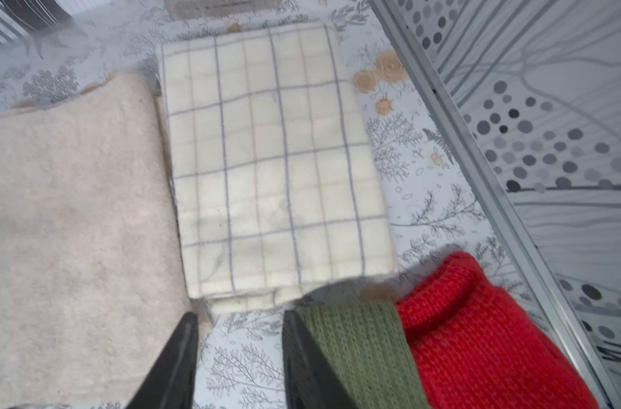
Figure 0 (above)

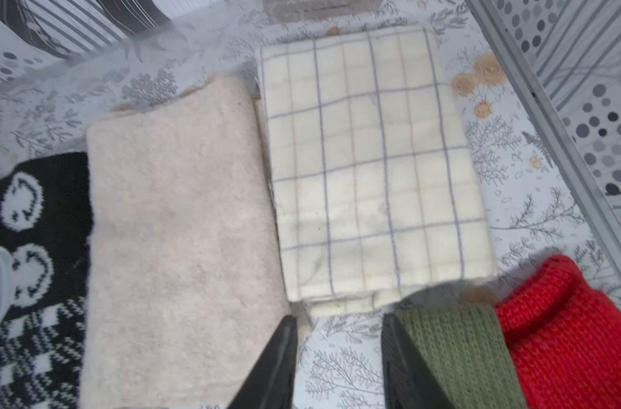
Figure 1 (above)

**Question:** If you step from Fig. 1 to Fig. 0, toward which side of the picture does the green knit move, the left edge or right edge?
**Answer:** left edge

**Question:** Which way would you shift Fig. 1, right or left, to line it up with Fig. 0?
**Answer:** left

